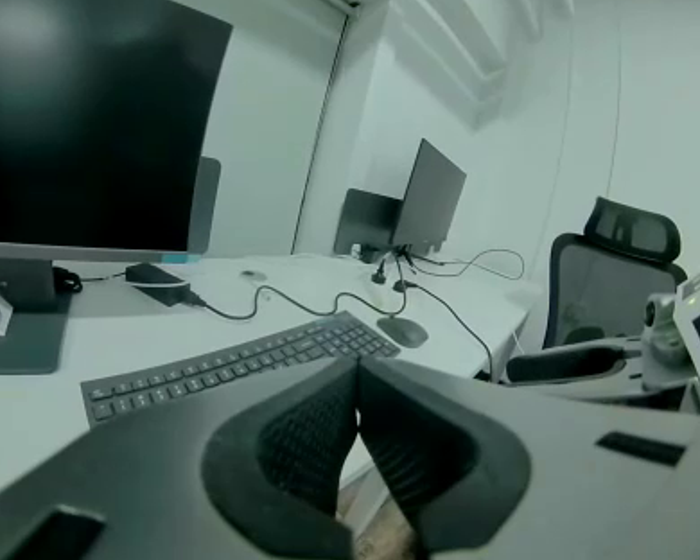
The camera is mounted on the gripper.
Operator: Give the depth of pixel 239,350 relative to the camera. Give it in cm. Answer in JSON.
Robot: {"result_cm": 33.8}
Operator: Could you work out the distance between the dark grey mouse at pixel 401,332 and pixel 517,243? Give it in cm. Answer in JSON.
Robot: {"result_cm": 128.0}
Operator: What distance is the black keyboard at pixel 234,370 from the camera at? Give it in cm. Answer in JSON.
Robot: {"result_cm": 30.5}
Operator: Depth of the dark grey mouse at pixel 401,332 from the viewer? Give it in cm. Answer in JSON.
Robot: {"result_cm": 52.6}
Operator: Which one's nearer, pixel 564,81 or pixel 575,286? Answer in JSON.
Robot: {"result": "pixel 575,286"}
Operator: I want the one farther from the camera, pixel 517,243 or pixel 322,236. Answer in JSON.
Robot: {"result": "pixel 517,243"}
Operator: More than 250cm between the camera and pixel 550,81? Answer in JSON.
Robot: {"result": false}
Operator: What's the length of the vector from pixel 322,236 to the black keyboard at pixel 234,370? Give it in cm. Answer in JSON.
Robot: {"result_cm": 74.2}
